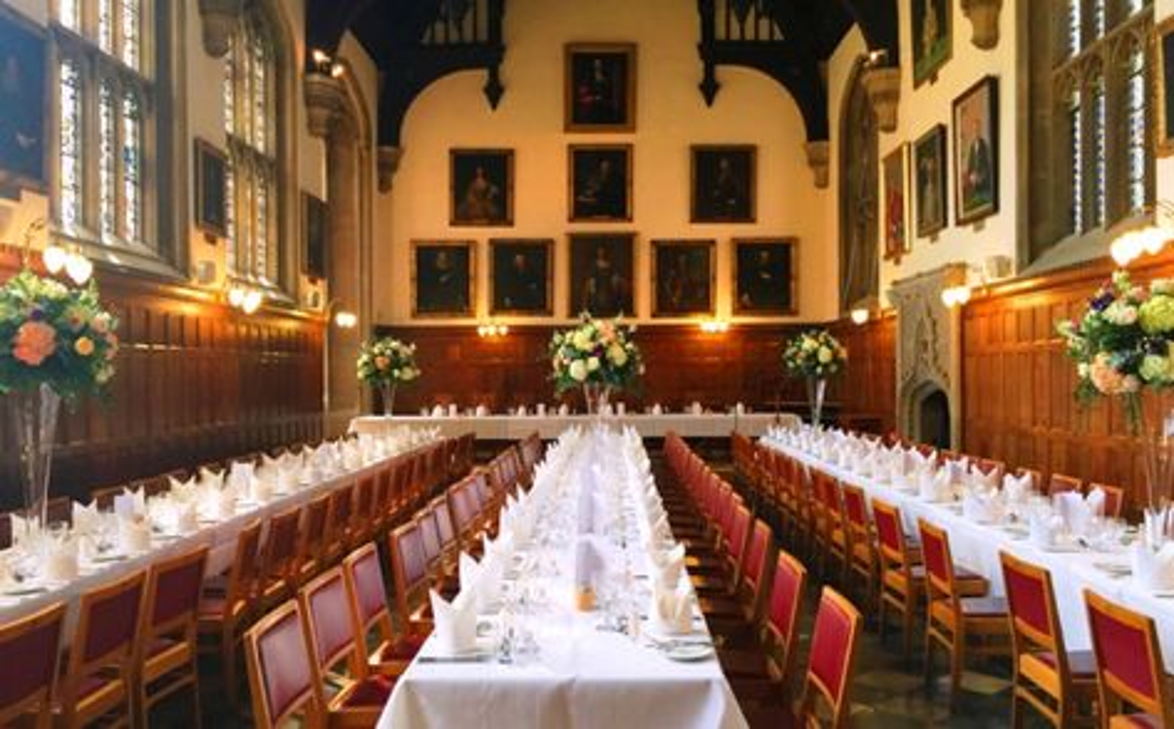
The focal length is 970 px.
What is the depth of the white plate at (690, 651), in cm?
333.2
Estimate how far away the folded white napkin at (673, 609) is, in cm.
354.5
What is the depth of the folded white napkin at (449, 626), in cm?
337.1
